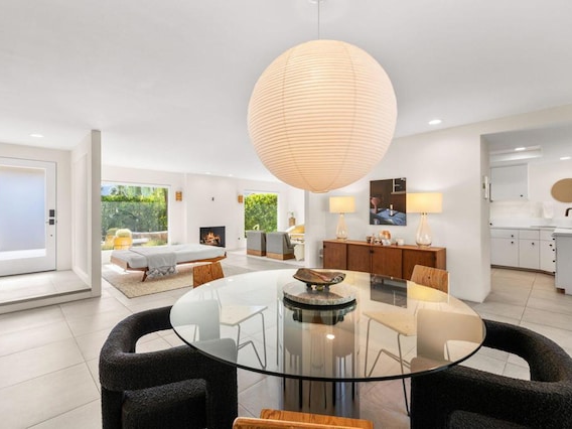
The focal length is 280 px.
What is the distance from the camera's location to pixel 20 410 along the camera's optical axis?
1.86m

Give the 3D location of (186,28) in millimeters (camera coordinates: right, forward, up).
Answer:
(-651, 1859, 1221)

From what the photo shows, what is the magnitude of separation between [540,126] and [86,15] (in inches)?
184

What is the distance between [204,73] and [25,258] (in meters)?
5.29

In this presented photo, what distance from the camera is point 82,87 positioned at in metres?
2.71

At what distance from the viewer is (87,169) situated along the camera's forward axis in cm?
444

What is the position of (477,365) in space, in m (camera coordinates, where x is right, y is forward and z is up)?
(1.58, 2.33, -1.24)

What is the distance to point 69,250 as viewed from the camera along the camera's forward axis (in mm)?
5589

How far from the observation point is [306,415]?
0.92 meters

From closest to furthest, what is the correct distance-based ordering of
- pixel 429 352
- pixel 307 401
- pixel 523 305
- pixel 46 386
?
pixel 429 352 → pixel 307 401 → pixel 46 386 → pixel 523 305

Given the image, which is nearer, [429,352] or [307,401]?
[429,352]

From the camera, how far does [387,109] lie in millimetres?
1277

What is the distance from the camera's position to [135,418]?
3.90 feet

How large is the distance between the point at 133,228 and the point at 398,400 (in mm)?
7632

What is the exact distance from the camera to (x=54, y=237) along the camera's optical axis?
5401 millimetres

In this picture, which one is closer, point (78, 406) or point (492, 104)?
point (78, 406)

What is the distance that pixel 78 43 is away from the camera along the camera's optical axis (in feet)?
6.60

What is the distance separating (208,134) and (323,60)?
3.55 metres

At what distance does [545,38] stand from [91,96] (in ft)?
12.9

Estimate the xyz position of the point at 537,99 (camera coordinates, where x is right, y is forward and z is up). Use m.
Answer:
(2.72, 3.06, 1.25)

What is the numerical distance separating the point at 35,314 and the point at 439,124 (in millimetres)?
5829

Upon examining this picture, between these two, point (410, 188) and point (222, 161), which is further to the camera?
point (222, 161)

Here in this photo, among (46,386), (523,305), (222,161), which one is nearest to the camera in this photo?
(46,386)
